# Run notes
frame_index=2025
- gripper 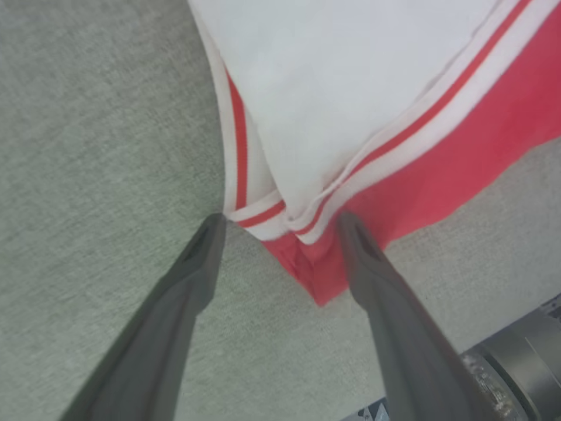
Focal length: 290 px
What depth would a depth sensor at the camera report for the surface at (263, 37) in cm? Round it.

9

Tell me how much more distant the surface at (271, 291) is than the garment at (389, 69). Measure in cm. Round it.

3

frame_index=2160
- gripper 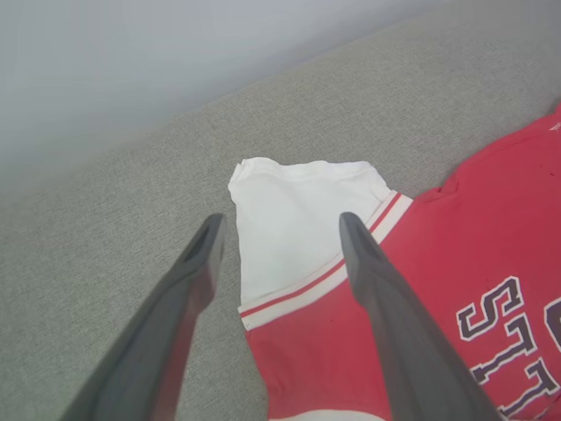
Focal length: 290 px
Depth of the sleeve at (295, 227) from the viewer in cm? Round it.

25

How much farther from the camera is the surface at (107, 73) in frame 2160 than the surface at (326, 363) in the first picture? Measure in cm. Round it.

20

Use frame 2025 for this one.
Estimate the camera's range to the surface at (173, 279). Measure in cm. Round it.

8

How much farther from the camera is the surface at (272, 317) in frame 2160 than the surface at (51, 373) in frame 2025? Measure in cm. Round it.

10

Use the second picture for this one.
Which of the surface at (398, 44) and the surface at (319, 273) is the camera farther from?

surface at (398, 44)

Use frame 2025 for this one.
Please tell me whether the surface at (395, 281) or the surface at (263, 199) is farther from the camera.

surface at (263, 199)

